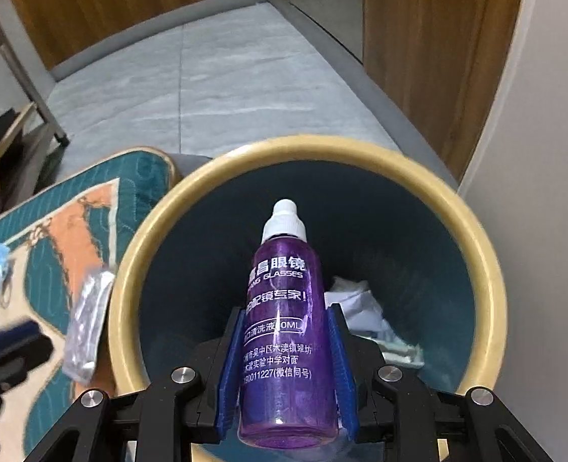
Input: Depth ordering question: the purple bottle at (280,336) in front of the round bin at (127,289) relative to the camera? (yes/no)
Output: Yes.
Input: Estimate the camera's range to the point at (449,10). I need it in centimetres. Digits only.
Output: 26.8
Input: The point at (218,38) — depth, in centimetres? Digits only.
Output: 104.1
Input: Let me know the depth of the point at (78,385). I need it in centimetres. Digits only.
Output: 18.3
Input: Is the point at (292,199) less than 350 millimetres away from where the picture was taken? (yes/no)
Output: Yes.
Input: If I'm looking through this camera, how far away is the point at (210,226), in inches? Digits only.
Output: 10.1
